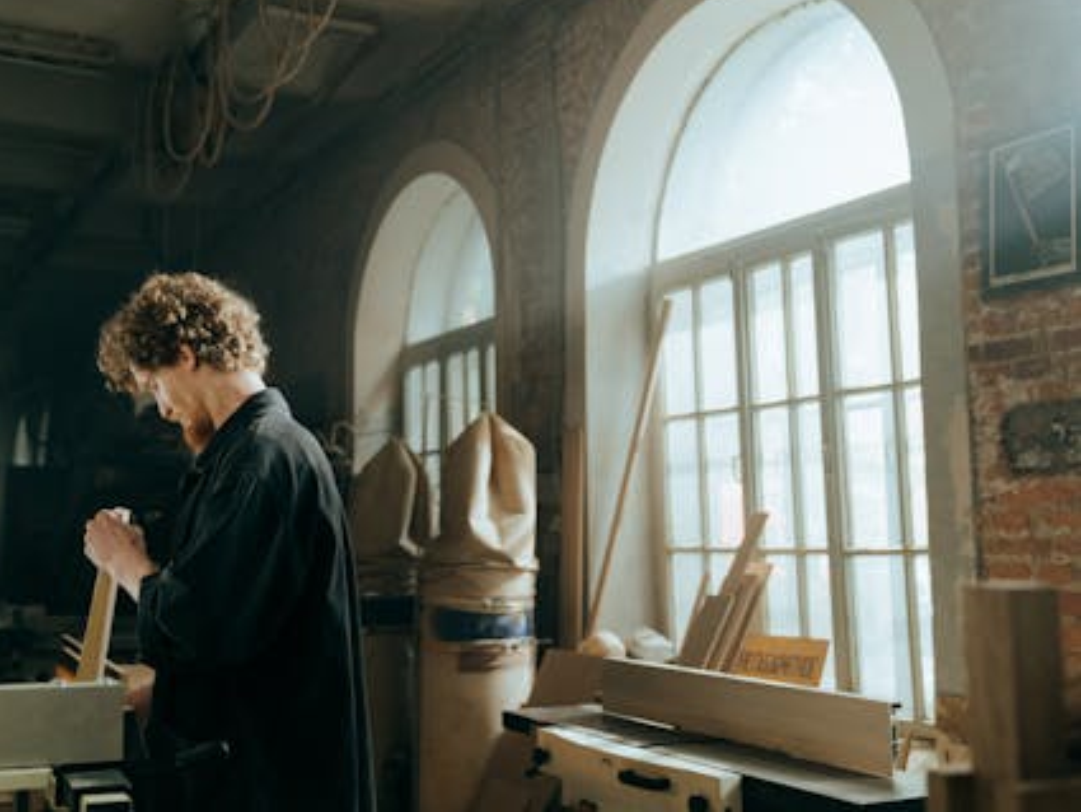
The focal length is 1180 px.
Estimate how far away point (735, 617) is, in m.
3.113
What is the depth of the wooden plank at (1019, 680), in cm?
67.1
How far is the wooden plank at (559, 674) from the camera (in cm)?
365.4
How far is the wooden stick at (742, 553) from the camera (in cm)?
311.7
